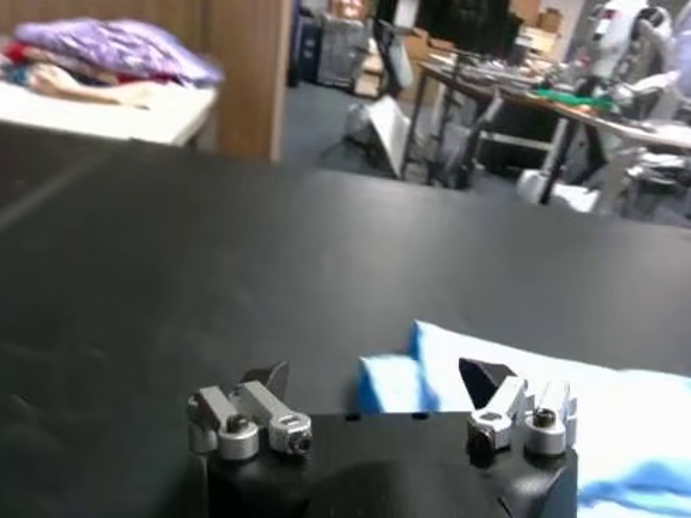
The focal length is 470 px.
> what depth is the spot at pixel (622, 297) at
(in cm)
Looks like 41.9cm.
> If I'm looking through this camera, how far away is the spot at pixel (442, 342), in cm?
It's about 29.1cm away.
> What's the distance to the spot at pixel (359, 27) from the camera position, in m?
It's 5.279m away.
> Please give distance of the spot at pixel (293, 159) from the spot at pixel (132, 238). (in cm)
Best guess: 277.6cm.
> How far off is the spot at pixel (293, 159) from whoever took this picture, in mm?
The depth is 3054mm.
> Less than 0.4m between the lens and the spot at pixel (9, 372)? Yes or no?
yes
